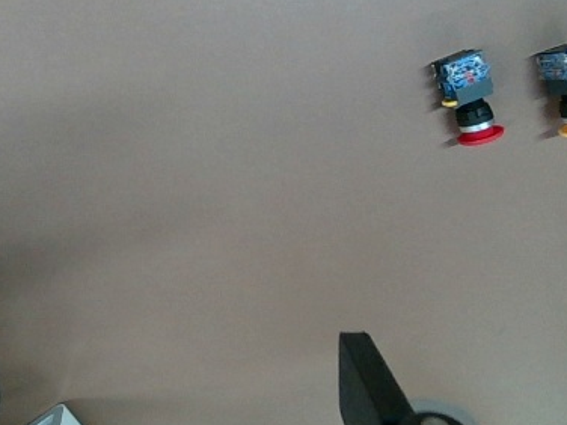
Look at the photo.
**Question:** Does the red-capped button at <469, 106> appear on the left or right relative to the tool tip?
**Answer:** Right

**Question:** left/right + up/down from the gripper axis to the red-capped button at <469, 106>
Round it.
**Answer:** Right 24 centimetres, then up 4 centimetres

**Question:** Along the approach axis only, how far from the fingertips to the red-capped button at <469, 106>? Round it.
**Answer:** 33 centimetres

